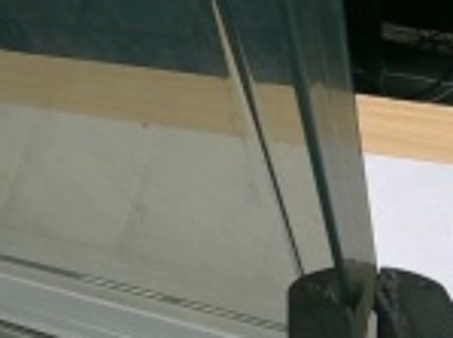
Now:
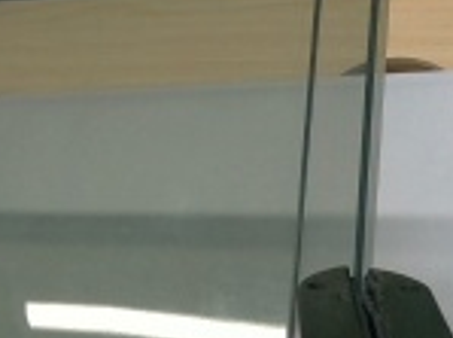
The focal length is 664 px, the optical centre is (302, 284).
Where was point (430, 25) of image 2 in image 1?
out of view
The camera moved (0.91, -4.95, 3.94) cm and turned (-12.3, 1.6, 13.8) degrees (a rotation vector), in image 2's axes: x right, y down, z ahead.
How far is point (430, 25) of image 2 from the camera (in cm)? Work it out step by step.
Match in image 1: out of view, so can't triangulate
Depth by eye ~ 26.1 cm
